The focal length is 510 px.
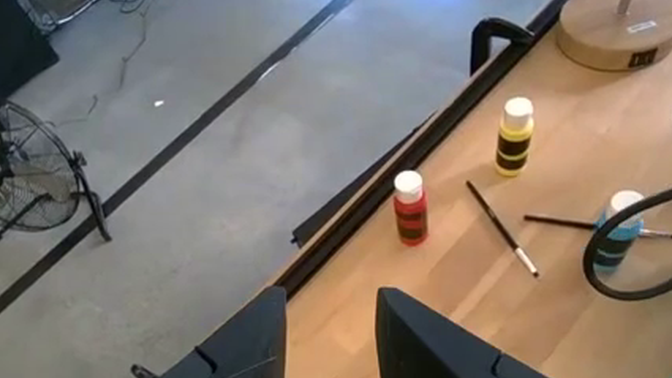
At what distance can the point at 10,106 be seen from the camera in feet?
4.932

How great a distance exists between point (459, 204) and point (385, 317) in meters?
0.535

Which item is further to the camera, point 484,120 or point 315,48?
point 315,48

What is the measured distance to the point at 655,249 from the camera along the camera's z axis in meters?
0.546

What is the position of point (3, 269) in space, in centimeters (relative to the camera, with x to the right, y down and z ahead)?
(-122.7, 29.5, 174.9)

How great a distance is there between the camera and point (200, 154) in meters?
1.927

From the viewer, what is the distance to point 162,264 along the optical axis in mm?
1649

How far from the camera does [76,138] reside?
2113 mm

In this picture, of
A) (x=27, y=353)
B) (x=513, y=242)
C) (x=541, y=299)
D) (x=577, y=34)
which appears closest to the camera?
(x=541, y=299)

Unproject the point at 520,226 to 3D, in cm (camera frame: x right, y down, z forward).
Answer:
(20.1, 4.3, 58.6)

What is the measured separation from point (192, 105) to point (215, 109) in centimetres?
12.1

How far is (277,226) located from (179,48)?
1.173 m

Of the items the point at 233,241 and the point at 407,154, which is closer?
the point at 407,154

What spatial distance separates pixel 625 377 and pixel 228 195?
4.801ft

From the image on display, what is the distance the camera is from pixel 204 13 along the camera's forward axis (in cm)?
249.2

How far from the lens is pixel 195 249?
166.8cm

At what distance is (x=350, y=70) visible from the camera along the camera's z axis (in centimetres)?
206.6
